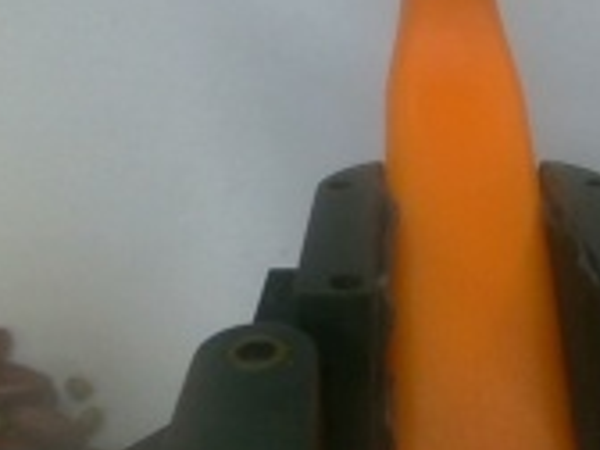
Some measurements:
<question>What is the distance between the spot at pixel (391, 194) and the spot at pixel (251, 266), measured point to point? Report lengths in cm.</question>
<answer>8</answer>
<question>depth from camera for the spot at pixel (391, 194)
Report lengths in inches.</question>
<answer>4</answer>
